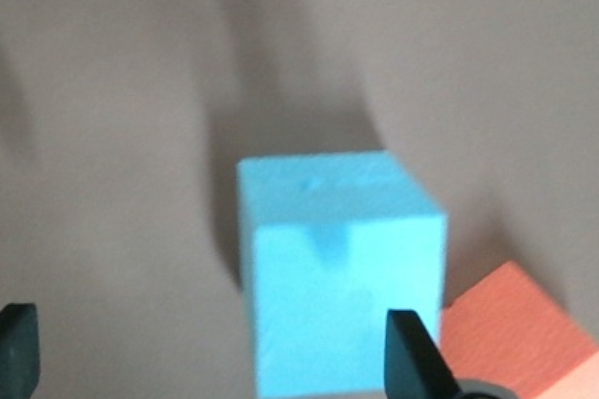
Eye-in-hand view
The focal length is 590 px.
Which word wrongly describes where the light blue block located at (342, 235) is relative to the orange block located at (508, 337), left or right?

right

Is it false that the orange block located at (508, 337) sits right of the photo's centre?

no

